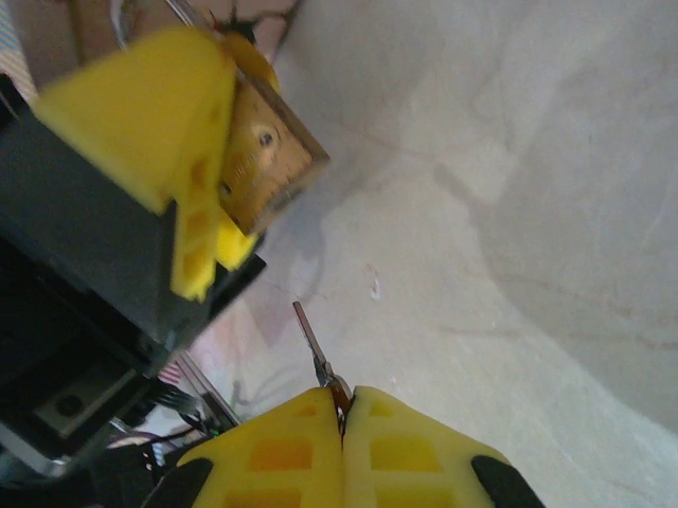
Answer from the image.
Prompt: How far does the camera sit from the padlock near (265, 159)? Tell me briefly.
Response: Measured from the camera, the padlock near (265, 159) is 97mm away.

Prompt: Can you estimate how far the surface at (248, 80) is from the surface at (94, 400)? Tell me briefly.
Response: Between the surface at (94, 400) and the surface at (248, 80), the distance is 91mm.

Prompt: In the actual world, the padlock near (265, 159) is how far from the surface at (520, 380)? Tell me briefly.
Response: The distance from the padlock near (265, 159) to the surface at (520, 380) is 84mm.

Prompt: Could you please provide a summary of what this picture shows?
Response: Yellow gripper fingers at the bottom hold a slender metallic item, while another yellow gripper at the upper left holds a brass-coloured block, with dark equipment on the left and a pale surface beyond.

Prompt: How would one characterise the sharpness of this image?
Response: Somewhat soft and blurry

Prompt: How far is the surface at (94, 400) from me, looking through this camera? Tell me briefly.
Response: The surface at (94, 400) sits 110mm from the camera.

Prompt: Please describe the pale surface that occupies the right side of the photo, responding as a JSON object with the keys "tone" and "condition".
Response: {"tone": "pale greyish white", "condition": "marked with faint stains and streaks"}

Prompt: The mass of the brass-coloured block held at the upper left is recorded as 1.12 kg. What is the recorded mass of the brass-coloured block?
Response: 1.12 kg

